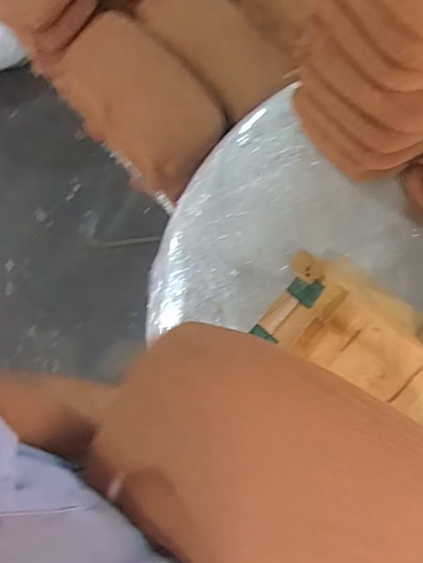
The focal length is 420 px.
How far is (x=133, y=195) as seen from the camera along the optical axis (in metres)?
1.977

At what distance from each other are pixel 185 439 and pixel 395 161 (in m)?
0.581

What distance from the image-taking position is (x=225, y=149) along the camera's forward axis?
2.945 ft

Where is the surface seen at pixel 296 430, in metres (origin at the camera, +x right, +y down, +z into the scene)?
(0.068, 0.119, 0.311)

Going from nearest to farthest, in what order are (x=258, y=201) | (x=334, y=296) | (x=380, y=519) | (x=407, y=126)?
(x=380, y=519)
(x=407, y=126)
(x=334, y=296)
(x=258, y=201)

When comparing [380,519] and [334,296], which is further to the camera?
[334,296]

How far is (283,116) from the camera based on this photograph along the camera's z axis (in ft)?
2.932

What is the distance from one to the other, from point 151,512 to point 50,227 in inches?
71.46

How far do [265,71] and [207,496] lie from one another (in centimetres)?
126.5

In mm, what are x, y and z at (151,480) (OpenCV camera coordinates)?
(-48, 166, 338)

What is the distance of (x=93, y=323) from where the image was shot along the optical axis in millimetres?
1707

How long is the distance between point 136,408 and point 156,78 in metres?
1.180

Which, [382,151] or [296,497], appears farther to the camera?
[382,151]

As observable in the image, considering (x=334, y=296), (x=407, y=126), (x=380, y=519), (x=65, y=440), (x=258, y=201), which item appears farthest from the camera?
(x=258, y=201)

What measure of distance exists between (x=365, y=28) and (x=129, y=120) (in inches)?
40.25

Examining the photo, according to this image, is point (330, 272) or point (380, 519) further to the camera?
point (330, 272)

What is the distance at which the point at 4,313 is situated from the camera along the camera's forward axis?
6.029 ft

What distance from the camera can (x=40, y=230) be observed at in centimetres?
203.8

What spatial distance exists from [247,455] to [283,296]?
1.329 ft

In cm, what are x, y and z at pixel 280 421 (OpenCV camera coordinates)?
(5.6, 11.3, 31.7)

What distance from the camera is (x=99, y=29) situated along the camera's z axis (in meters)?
1.278

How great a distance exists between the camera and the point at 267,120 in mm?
899

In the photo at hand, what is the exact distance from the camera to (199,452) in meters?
0.332
